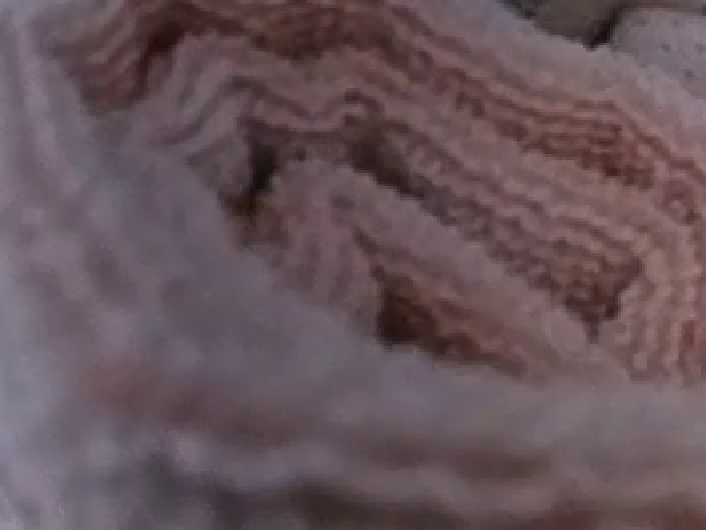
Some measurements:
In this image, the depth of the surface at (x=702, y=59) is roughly 68 millimeters.
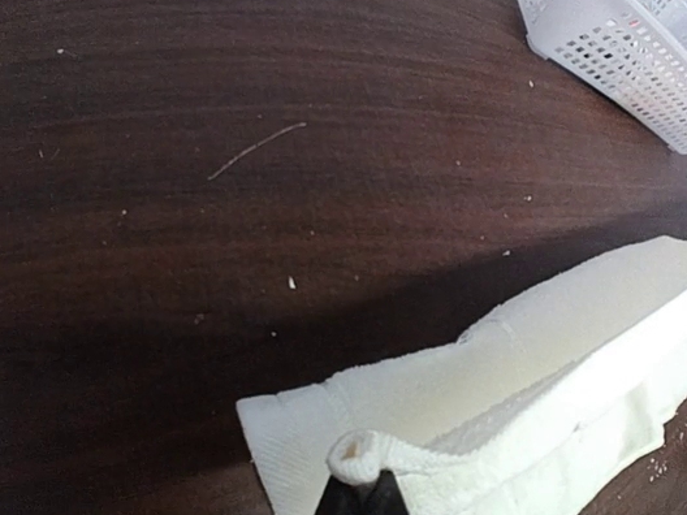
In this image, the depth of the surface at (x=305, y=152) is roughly 193 millimeters.
